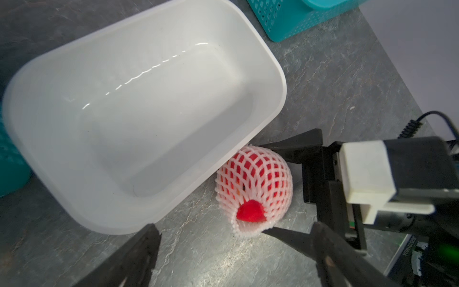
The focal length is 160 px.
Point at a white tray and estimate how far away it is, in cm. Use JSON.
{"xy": [131, 110], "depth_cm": 20.4}
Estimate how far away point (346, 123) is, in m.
0.304
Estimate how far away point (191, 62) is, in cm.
23.5
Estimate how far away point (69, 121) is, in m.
0.183
